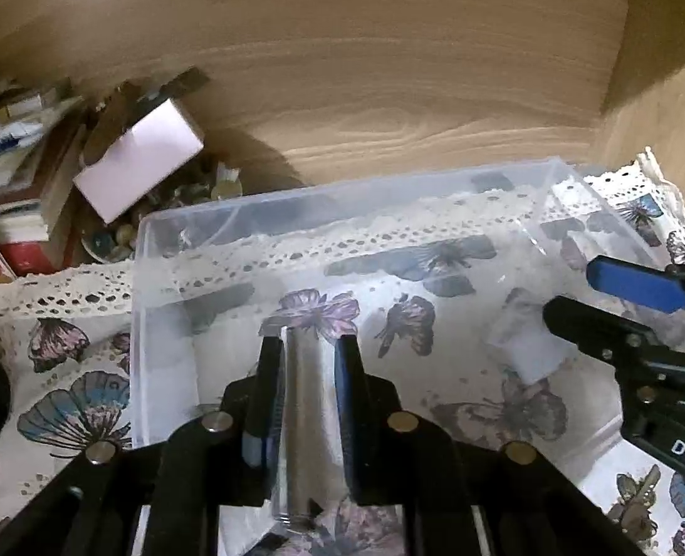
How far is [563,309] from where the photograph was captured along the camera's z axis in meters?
0.147

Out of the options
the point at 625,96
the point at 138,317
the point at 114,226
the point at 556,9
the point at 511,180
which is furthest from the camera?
the point at 625,96

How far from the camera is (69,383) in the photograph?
16.4cm

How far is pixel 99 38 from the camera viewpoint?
17.3 cm

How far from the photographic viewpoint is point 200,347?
0.655 feet

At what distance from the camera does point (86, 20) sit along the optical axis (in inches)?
6.29

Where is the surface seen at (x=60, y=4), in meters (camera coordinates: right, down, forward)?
(-0.172, -0.168, 0.143)

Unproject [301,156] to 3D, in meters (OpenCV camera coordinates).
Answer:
(-0.032, -0.096, 0.293)

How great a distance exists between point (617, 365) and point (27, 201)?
0.257m

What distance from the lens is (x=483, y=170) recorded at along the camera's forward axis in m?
0.208

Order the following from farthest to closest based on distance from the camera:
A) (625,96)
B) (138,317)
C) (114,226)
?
(625,96) > (114,226) > (138,317)

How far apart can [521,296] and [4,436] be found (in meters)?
0.329

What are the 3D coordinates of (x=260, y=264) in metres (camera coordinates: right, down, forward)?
(-0.050, -0.008, 0.230)

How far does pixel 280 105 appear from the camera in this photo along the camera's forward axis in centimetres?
25.6

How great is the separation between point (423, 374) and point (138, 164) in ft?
0.620

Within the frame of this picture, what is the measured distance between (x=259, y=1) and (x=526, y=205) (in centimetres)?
23.6

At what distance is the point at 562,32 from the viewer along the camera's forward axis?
0.266 metres

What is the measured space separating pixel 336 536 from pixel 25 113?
0.259m

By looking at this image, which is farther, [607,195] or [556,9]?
[607,195]

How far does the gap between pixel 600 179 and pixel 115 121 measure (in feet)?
1.341

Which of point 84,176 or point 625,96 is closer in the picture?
point 84,176

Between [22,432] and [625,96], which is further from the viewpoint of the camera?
[625,96]

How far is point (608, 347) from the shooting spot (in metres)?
0.119
